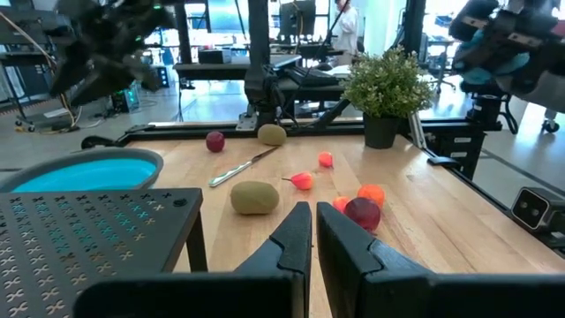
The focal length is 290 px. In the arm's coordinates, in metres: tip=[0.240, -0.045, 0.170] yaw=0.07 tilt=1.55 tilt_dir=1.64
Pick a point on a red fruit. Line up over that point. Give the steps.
Red fruit: pixel (362, 208)
Where the gripper would land: below the picture
Error right in the picture ≈ 0.087 m
Error up in the picture ≈ 0.221 m
Picture right, in the arm's axes = (cos(yaw), sin(yaw)) = (cos(0.07), sin(0.07)) = (0.998, 0.070)
Picture up, in the arm's axes = (-sin(yaw), cos(yaw)) = (-0.070, 0.998)
Move = error right * picture right + error up * picture up = 0.087 * (0.998, 0.070) + 0.221 * (-0.070, 0.998) = (0.071, 0.227) m
Goal = tip + move = (0.240, -0.045) + (0.071, 0.227) = (0.311, 0.182) m
Length of the move = sqrt(0.071^2 + 0.227^2) = 0.238 m
Already lined up (within 0.02 m)? 0.238 >= 0.02, so no
